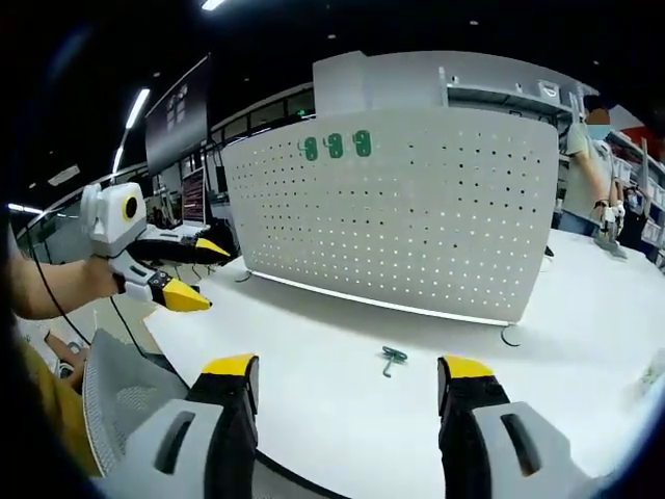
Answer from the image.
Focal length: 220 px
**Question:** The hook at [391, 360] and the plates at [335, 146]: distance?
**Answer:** 14.3 in

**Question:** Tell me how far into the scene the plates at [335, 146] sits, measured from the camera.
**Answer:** 13.5 in

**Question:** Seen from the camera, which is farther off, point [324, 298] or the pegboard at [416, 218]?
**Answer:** point [324, 298]

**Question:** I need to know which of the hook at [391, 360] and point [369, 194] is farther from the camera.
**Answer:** point [369, 194]

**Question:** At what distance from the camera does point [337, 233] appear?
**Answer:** 16.6 in

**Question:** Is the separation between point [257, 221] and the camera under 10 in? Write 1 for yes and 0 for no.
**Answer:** 0

